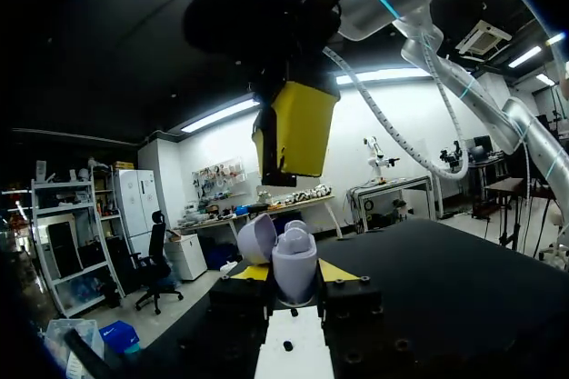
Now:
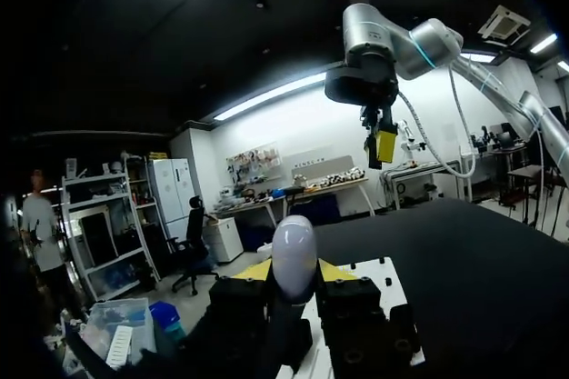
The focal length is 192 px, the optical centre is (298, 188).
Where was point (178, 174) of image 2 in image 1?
[143, 187]
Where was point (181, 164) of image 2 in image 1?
[146, 176]
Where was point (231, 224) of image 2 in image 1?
[194, 240]
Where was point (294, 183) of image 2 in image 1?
[259, 199]
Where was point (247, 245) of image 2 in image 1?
[211, 263]
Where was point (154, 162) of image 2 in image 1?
[121, 172]
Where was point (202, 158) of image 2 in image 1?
[168, 171]
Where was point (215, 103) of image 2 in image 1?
[185, 113]
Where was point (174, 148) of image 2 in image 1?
[141, 159]
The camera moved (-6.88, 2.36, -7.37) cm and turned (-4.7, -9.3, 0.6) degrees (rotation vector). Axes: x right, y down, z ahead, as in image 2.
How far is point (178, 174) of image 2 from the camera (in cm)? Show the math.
In image 1: (143, 187)
Lens distortion: too large to triangulate
Depth ≈ 300.2 cm
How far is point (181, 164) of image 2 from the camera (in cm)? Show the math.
In image 1: (146, 176)
Lens distortion: too large to triangulate
Depth ≈ 310.7 cm
